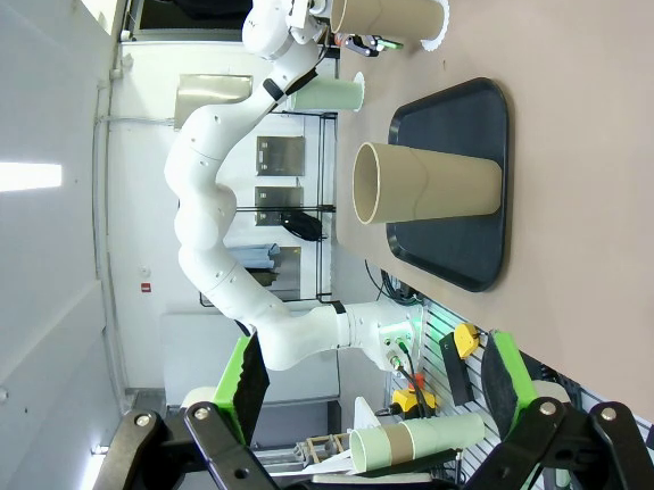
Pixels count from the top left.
(1) How far off is the tan cup seen at (x=403, y=183) from whoever took this picture? Measure in centimetres.
Solution: roughly 39.8 cm
(2) Please work out how wide the tan cup seen at (x=403, y=183) is. Measure in centimetres.
Solution: roughly 7.0 cm
(3) Tell me the actual length of the tan cup seen at (x=403, y=183). Measure in centimetres.
Solution: roughly 16.7 cm
